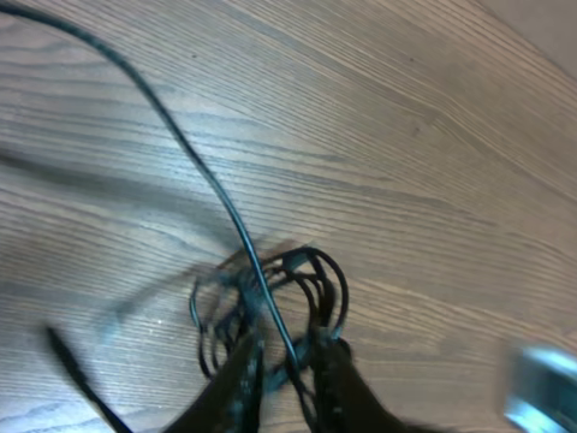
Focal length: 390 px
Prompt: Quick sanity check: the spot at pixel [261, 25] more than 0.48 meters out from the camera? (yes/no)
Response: no

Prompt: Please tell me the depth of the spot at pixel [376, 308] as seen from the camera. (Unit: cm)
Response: The camera is 45.8 centimeters from the spot at pixel [376, 308].

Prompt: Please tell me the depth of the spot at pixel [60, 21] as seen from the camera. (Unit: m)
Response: That's 0.304 meters.

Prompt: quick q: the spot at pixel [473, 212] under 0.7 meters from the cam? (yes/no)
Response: yes

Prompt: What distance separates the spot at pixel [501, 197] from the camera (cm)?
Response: I'd say 53.8 centimeters.

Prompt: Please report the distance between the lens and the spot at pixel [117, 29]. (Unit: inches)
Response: Somewhere near 12.6 inches.

